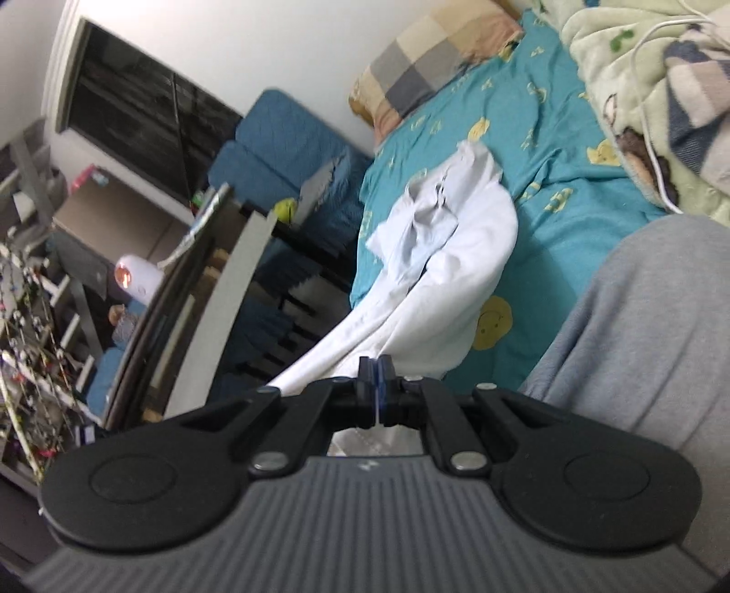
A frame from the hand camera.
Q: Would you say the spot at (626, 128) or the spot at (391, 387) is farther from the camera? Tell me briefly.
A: the spot at (626, 128)
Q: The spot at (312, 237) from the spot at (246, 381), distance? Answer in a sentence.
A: I'd say 0.71 metres.
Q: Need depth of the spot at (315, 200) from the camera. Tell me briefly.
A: Somewhere near 1.44 metres.
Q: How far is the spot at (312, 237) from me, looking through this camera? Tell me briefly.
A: Roughly 1.52 metres.
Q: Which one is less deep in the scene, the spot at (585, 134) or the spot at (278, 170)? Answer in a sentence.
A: The spot at (585, 134) is nearer.
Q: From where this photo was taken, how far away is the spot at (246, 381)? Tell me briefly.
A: Maybe 1.34 metres.
